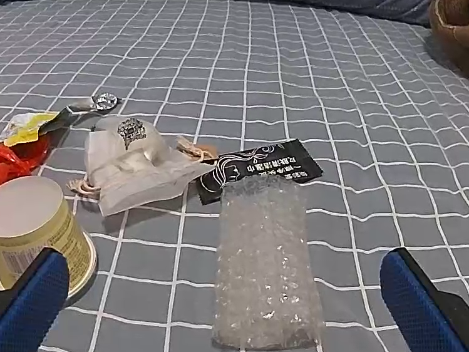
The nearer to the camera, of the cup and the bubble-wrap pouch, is the cup.
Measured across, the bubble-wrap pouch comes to 7.2 centimeters.
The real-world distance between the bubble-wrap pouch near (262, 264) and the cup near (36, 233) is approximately 16.4 centimeters.
